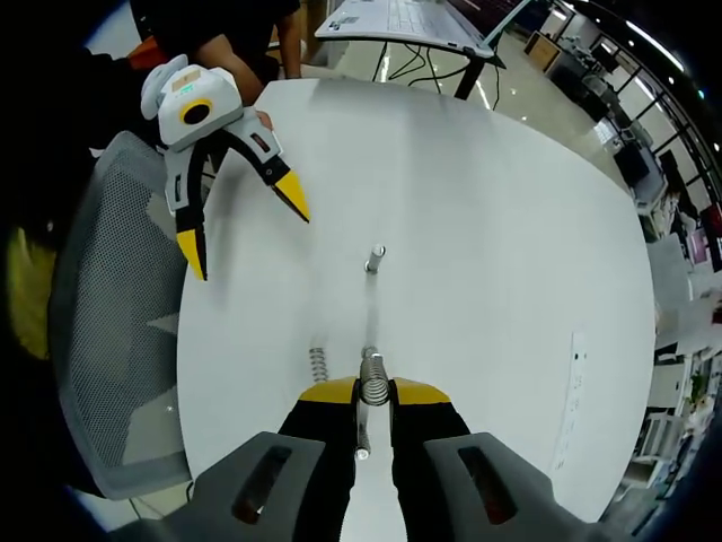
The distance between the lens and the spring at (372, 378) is 12.0cm.
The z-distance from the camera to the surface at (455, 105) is 35.9cm.
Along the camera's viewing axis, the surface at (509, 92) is 164.3cm out.
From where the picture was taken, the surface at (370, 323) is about 25.0cm away.
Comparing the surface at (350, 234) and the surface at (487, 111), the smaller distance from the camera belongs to the surface at (350, 234).
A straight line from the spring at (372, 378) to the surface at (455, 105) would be 48.3cm long.
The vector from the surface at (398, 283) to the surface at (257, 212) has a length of 19.2cm.
